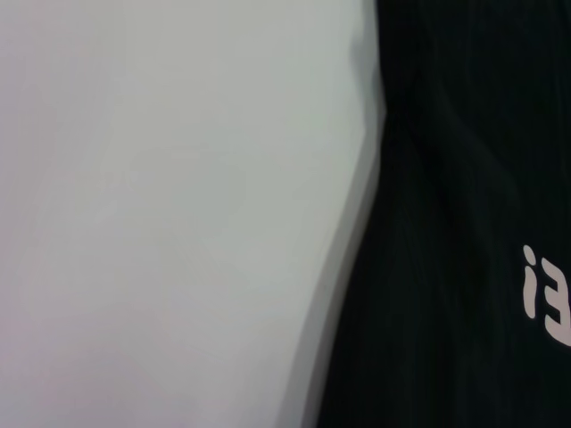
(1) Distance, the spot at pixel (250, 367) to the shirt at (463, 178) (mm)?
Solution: My estimate is 154 mm.
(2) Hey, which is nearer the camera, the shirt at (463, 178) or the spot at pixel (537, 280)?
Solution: The shirt at (463, 178) is nearer the lens.
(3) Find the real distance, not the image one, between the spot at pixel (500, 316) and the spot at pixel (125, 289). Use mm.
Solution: 206 mm
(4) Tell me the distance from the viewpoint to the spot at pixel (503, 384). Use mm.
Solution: 278 mm.
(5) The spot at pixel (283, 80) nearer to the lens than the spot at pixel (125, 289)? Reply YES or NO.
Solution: NO.
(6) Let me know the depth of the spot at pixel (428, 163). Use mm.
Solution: It's 277 mm away.
